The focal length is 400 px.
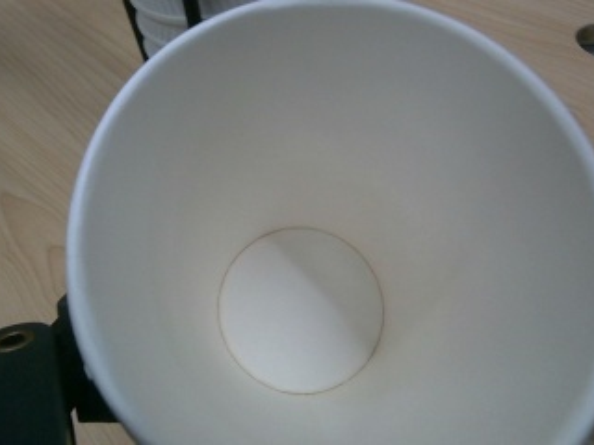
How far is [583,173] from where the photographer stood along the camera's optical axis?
64 mm

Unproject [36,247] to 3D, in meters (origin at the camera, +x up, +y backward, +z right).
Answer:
(-0.013, -0.210, -0.140)

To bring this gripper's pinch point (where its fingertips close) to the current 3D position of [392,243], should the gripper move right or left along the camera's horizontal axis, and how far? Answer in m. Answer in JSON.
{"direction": "right", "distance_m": 0.021}

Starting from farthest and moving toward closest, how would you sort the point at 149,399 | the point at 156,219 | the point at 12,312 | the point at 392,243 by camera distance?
the point at 12,312 > the point at 392,243 > the point at 156,219 > the point at 149,399

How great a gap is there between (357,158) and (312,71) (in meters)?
0.024

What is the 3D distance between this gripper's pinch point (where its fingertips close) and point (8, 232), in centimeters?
19.3

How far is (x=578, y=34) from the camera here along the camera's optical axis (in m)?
0.316

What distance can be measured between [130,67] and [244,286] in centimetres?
24.7

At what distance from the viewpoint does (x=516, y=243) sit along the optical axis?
75 millimetres

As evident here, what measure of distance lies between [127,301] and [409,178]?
6.5 centimetres

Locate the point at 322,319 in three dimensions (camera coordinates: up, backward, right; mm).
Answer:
(-29, -120, 7)

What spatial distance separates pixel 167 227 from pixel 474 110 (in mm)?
65

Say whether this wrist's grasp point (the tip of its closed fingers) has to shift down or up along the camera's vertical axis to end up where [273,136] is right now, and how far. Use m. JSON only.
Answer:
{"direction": "up", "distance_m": 0.027}

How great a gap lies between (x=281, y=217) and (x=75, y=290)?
0.231ft

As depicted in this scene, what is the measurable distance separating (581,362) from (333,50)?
0.067 metres

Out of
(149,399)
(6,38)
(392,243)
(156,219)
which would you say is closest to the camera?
(149,399)

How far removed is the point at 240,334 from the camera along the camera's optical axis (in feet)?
0.370

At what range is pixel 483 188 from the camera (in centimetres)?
8.0

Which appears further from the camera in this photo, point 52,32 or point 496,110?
point 52,32

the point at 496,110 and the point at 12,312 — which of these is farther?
the point at 12,312

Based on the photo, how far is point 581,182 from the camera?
0.213 ft

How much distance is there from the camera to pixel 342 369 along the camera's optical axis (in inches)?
4.43

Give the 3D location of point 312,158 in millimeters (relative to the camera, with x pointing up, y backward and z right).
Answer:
(16, -100, 4)

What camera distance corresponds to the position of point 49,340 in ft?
0.200

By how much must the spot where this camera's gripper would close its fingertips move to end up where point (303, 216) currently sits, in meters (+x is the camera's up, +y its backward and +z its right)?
(0.008, -0.009, -0.002)

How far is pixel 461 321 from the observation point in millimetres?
83

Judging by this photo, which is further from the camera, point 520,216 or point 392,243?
point 392,243
